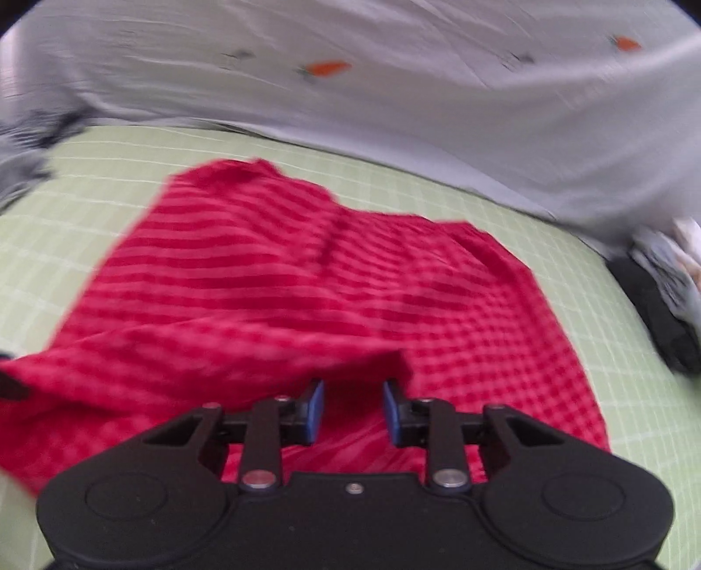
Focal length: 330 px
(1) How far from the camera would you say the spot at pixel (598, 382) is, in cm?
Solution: The spot at pixel (598, 382) sits about 29.5 centimeters away.
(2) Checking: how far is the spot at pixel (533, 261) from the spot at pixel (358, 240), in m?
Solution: About 0.275 meters apart.
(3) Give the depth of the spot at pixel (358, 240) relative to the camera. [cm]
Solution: Looks like 30.1 centimeters.
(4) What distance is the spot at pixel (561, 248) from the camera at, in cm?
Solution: 48.5 centimeters.
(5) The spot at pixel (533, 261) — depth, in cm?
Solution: I'd estimate 41.6 centimeters.
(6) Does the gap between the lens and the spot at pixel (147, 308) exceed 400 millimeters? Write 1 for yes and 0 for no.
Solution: 0
